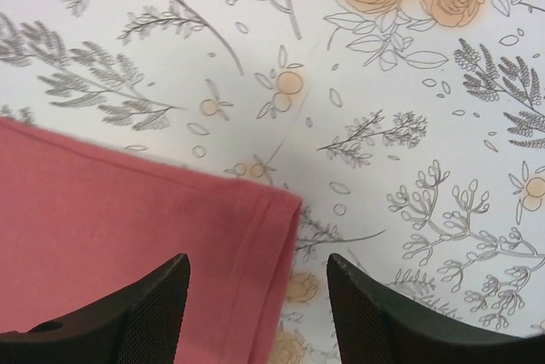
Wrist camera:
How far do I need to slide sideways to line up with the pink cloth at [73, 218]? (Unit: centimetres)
9.9 cm to the left.
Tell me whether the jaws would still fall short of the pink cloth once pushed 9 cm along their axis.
No.
